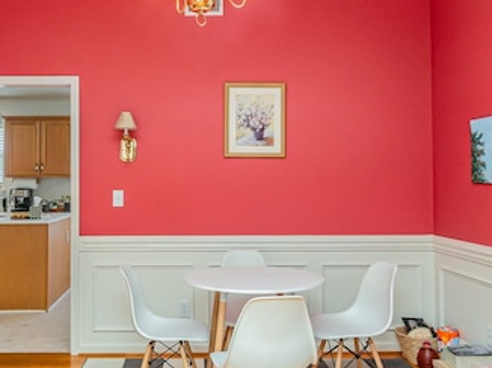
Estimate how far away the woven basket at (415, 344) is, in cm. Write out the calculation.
Endpoints: (396, 341), (435, 341)
True size ≈ 28.0 cm
Size in the image = 435 - 396 = 39 px
Focal length ≈ 500 px
Depth = focal length * true size / size in the image = 500 * 28.0 / 39 = 359.0 cm
